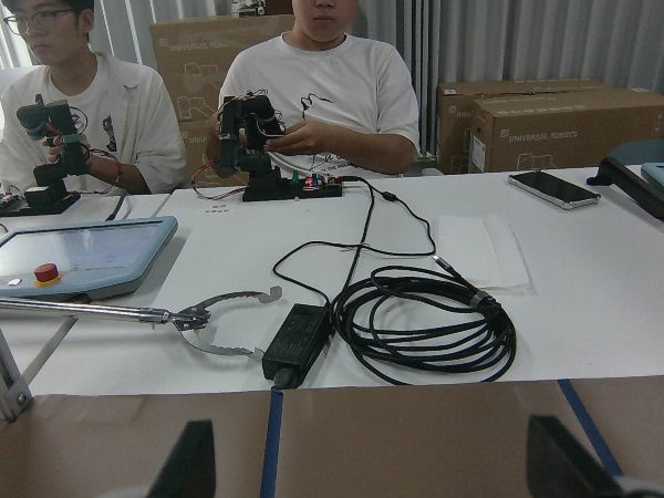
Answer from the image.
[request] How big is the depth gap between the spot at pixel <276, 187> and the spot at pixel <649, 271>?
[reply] About 31.6 centimeters
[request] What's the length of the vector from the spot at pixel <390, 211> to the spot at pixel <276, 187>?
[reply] About 24.1 centimeters
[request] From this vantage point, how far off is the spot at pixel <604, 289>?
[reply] About 67.6 centimeters
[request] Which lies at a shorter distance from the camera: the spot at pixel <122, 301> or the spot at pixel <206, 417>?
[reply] The spot at pixel <206, 417>
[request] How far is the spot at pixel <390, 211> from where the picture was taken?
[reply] About 92.8 centimeters
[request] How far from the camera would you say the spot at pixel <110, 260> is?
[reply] About 76.1 centimeters
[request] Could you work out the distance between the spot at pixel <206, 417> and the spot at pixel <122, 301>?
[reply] About 35.9 centimeters
